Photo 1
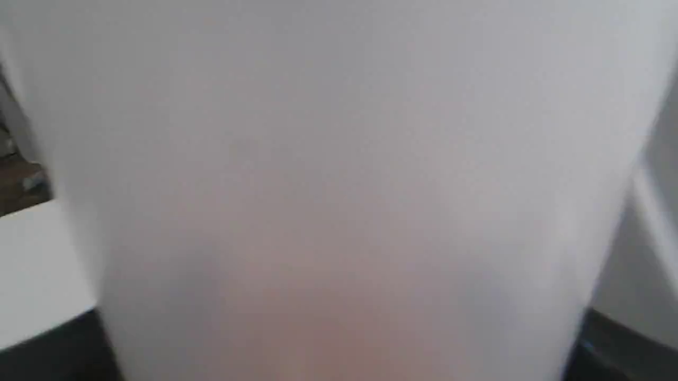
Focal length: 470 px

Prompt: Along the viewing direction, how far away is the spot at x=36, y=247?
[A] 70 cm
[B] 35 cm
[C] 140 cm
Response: A

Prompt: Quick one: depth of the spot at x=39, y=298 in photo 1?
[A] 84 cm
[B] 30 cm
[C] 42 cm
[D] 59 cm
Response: D

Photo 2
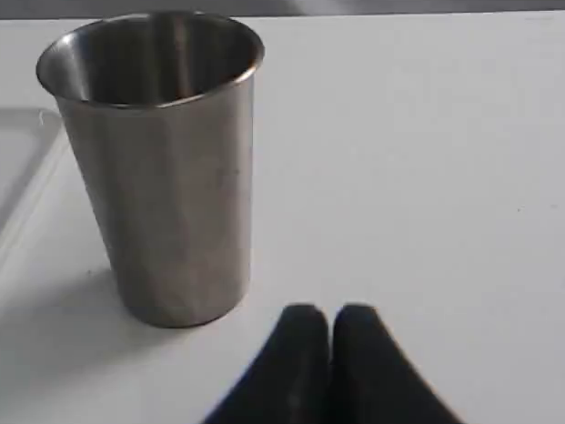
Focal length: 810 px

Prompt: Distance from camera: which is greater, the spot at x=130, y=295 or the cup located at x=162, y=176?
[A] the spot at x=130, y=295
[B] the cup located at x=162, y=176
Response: A

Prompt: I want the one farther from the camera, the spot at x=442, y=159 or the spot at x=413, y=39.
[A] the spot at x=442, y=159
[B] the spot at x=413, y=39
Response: B

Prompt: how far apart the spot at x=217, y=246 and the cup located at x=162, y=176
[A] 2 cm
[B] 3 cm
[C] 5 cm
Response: C

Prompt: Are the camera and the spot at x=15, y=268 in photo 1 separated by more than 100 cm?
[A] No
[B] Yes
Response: A

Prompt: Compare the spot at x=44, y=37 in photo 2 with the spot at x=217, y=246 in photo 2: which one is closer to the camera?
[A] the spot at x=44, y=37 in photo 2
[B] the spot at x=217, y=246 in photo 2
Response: B

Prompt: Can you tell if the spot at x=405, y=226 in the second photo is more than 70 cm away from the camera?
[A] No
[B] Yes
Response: A

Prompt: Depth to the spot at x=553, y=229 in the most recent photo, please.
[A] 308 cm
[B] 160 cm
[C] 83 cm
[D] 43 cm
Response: D

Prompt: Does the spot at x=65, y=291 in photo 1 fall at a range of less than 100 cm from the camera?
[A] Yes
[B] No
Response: A

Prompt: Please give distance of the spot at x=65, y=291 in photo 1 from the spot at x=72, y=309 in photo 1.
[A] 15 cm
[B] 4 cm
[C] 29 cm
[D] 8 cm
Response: B

